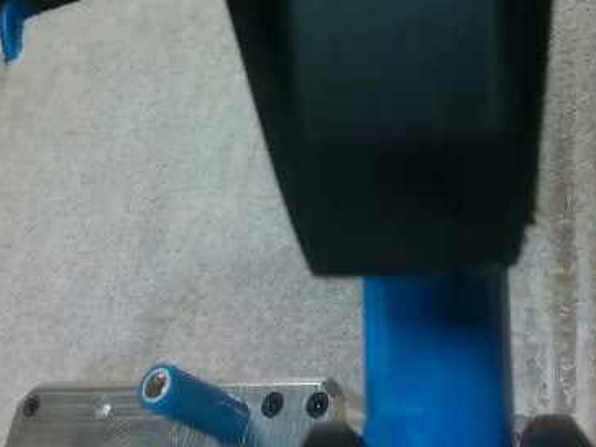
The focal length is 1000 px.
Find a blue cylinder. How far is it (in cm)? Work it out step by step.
Pixel: (173, 393)
Edge pixels: (184, 423), (204, 383)
Size in pixels = √((204 − 184)² + (423 − 383)²) = 45 px
Physical size ≈ 1.6 cm
Depth = focal length × physical size ÷ size in pixels = 1000 × 1.6 ÷ 45 = 35.6 cm
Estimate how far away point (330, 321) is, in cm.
48.3
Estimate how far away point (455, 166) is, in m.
0.102
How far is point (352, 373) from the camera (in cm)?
46.3
